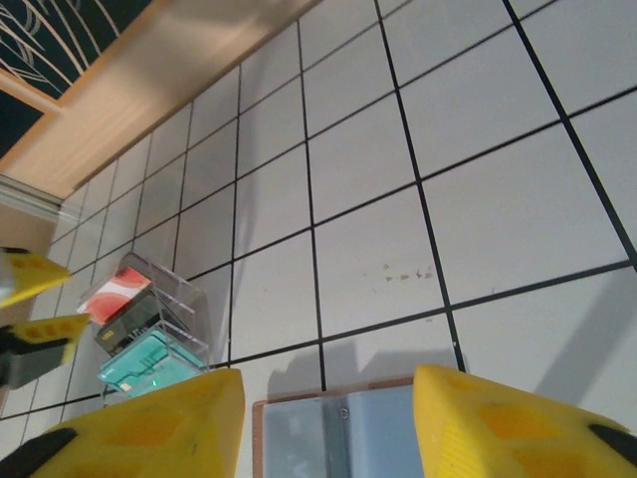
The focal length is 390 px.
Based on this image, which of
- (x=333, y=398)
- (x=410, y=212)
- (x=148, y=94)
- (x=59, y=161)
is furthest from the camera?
(x=59, y=161)

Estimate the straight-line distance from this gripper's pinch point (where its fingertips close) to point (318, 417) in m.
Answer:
0.19

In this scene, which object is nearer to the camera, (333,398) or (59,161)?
(333,398)

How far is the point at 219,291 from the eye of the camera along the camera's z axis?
0.39m

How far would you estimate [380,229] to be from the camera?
0.986 ft

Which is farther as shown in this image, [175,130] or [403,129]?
[175,130]

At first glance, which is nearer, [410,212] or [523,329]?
[523,329]

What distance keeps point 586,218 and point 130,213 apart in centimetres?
55.3

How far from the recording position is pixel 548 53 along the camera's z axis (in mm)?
269

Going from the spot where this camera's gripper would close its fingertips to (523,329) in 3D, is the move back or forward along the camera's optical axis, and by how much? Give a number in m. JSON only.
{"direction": "forward", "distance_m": 0.126}

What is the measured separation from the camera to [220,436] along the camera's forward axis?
0.248 ft

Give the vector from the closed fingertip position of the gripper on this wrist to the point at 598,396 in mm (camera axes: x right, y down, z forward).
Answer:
(135, 40, 97)

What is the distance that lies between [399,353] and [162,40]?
1.714 feet

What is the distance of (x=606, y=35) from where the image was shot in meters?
0.25

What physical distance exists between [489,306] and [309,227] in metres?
0.17

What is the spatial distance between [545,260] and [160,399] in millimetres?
222

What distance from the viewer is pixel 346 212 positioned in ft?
1.08

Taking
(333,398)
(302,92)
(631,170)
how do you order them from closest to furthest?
(631,170)
(333,398)
(302,92)

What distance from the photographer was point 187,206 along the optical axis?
1.583ft

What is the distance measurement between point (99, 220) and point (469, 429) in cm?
69.2

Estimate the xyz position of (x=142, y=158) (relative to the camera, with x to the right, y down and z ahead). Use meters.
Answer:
(-0.277, -0.133, 0.617)

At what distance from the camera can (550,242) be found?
8.91 inches

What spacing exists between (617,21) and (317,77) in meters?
0.26

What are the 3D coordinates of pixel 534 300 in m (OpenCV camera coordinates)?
(0.123, 0.032, 0.221)

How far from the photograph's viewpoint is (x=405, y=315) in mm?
264

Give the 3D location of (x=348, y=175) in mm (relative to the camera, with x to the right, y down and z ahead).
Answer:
(27, -58, 341)

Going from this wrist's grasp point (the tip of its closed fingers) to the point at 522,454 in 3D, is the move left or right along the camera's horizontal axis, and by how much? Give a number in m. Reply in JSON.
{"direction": "right", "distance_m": 0.027}
